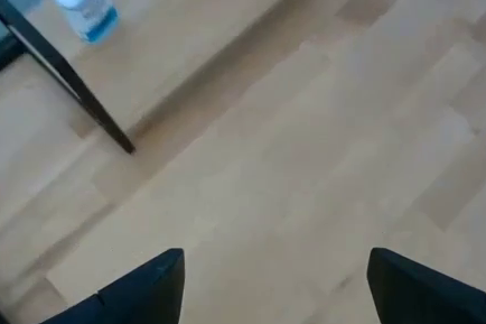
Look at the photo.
<question>Say the small whitish medicine bottle at pixel (90, 22) is blown leftward. Does it drift toward the middle or the edge of the image?</question>
<answer>The edge.</answer>
<question>Facing the same way as the lens, would the small whitish medicine bottle at pixel (90, 22) be off to your left or right?</question>
<answer>Left.</answer>
